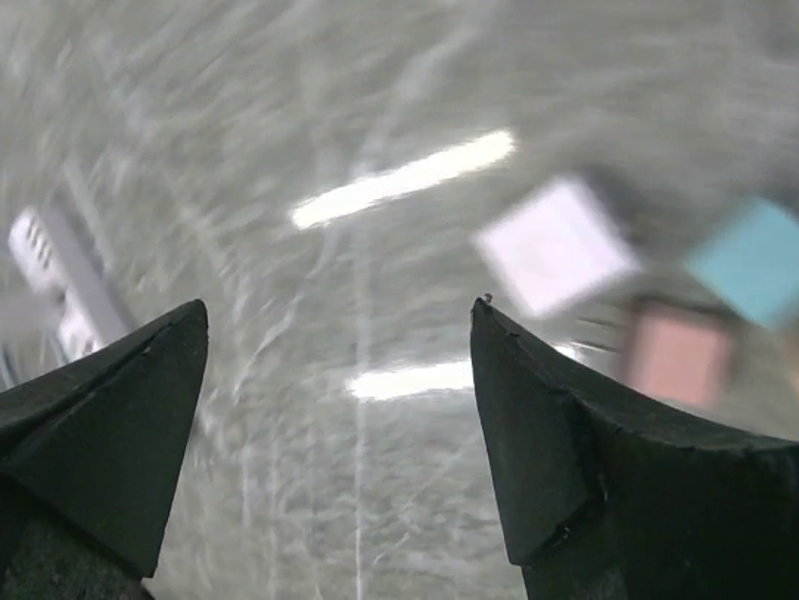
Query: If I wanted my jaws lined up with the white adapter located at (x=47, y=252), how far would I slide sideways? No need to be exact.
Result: 26 cm to the left
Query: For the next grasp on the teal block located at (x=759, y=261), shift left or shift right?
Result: Right
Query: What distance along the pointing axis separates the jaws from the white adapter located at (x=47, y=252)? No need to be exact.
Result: About 22 cm
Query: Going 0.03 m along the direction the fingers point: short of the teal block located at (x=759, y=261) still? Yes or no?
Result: Yes
